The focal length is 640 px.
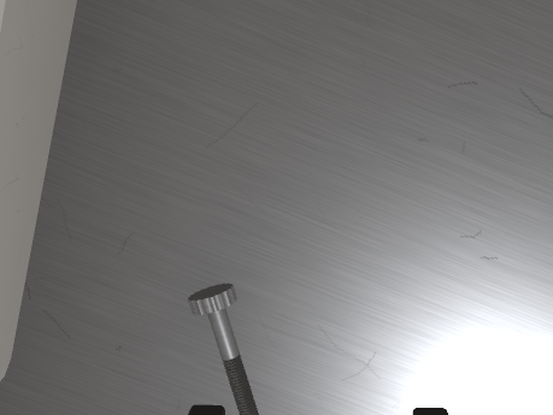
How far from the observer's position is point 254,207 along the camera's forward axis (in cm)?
16.5

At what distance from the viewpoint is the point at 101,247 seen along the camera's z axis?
6.64 inches

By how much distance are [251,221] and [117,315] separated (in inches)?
1.74

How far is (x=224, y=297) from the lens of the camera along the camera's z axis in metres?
0.16

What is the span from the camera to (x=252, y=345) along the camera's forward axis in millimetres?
170

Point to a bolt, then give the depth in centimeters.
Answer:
(228, 347), 16.2 centimeters

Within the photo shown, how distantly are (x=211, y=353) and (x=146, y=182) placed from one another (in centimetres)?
4.9

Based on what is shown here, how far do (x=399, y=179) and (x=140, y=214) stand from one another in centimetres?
6.7

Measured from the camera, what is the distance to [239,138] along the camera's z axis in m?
0.16

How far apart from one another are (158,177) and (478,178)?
0.08 meters

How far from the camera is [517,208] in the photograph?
0.16 m

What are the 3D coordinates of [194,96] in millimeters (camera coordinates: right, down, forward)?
(-20, -28, 161)

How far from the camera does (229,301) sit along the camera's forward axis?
6.25 inches

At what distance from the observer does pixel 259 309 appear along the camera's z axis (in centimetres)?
16.9

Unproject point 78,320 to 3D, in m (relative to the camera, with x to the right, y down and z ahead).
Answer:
(-0.053, 0.030, 0.172)
